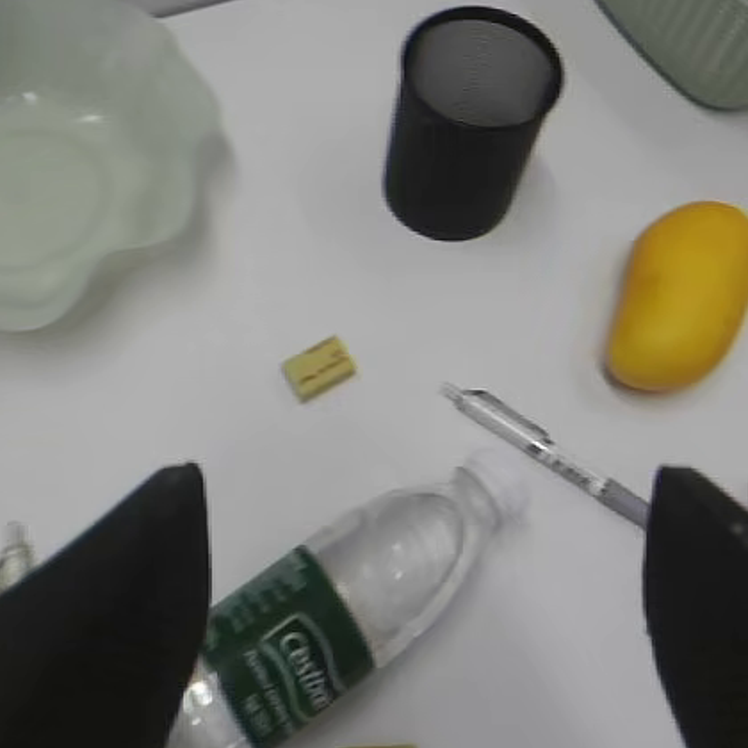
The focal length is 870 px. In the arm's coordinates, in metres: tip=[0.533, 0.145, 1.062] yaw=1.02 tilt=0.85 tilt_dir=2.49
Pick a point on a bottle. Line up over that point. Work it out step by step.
Bottle: at (355, 611)
Spot straight below the gripper: (343, 671)
Gap right in the image ≈ 0.004 m
Gap up in the image ≈ 0.021 m
Image right, in the arm's axes = (cos(yaw), sin(yaw)) = (cos(1.02), sin(1.02)) = (0.523, 0.852)
Image up, in the arm's axes = (-sin(yaw), cos(yaw)) = (-0.852, 0.523)
Move = gap right × image right + gap up × image up = 0.004 × (0.523, 0.852) + 0.021 × (-0.852, 0.523) = (-0.016, 0.014) m
Target = tip + move = (0.533, 0.145) + (-0.016, 0.014) = (0.517, 0.159) m
Distance to move = √((-0.016)² + 0.014²) = 0.021 m
Already lined up (within 0.02 m)? 0.021 ≥ 0.02, so no
